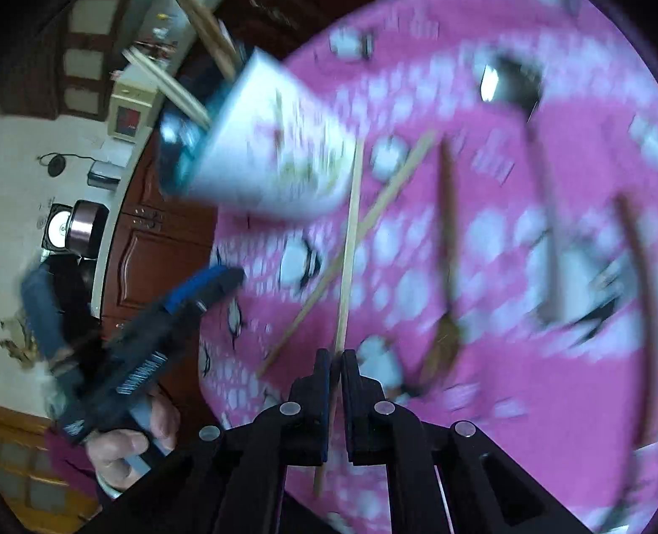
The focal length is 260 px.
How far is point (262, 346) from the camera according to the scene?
0.221m

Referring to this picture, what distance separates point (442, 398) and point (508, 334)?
0.045 metres

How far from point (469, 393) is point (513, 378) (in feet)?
0.075

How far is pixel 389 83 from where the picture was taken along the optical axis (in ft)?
0.571

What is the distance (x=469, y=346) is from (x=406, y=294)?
1.77 inches

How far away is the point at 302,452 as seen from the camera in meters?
0.063

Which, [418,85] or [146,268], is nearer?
[418,85]

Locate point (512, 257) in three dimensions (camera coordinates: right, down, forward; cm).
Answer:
(8.5, -0.7, 9.9)

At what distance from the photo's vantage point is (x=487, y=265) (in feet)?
0.353

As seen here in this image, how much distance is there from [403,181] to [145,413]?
9.44 inches

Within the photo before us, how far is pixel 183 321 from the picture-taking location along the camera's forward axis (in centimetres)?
13.5

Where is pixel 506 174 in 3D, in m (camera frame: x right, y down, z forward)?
(0.092, -0.051, 0.106)

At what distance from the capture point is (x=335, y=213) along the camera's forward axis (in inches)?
7.65

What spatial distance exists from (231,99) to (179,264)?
3.491ft

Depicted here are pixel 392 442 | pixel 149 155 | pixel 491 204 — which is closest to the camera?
pixel 392 442

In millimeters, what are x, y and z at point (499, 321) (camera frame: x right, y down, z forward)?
(78, 23, 97)

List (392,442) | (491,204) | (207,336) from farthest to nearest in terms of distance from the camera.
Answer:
(207,336)
(491,204)
(392,442)

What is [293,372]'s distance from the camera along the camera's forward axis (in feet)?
0.609

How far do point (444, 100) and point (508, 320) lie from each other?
146mm

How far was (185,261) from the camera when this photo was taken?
1009 mm

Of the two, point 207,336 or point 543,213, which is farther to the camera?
point 207,336

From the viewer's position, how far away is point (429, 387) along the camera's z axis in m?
0.113

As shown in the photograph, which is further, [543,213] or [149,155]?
[149,155]
